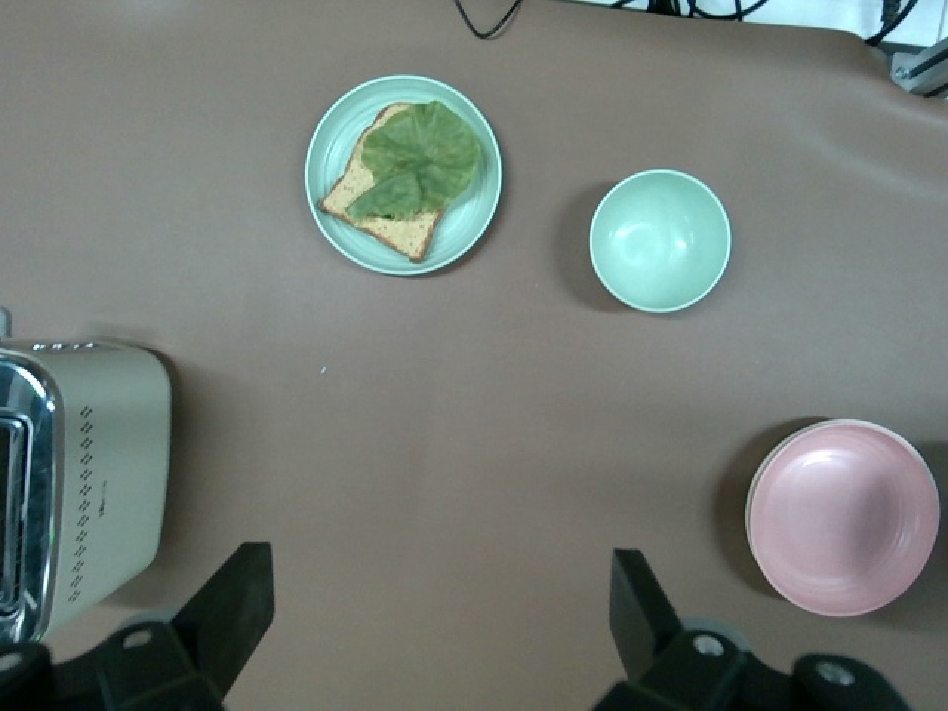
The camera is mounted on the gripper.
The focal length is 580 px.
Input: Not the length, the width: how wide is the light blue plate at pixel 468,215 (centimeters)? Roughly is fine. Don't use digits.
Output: twenty centimetres
